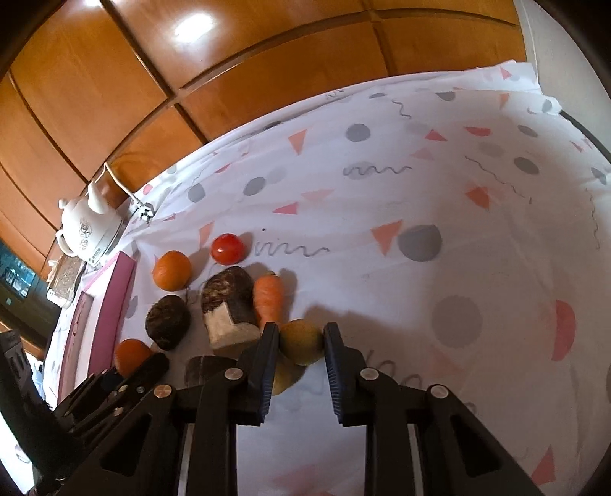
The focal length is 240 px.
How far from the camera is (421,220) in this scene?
150mm

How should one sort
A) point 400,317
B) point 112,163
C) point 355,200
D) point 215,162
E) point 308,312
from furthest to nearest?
point 112,163 > point 215,162 > point 355,200 > point 308,312 > point 400,317

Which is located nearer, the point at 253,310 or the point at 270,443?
the point at 270,443

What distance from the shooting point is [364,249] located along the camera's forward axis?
0.511 ft

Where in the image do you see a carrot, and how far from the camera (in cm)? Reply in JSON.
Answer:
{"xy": [269, 296], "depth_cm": 14.6}

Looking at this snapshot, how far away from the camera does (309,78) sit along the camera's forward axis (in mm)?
310

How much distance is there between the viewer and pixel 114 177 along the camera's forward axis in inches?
12.55

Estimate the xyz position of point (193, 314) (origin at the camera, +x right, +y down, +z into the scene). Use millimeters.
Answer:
(-92, 42, 184)

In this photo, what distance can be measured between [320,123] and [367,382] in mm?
273

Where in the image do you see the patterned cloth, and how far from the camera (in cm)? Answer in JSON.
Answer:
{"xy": [439, 229], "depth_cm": 13.9}

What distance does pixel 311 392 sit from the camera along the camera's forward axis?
115mm

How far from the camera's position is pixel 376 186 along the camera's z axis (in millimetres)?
189

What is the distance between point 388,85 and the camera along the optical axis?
0.948 ft

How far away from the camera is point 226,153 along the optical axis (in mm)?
364

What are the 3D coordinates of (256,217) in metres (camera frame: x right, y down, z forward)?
(-0.044, -0.049, 0.228)

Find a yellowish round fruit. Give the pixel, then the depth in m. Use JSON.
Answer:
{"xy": [302, 342], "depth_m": 0.113}

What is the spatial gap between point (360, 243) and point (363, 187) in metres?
0.065

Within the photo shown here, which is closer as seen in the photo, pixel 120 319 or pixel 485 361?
pixel 485 361

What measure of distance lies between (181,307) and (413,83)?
461mm

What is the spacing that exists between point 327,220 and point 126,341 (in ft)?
0.649
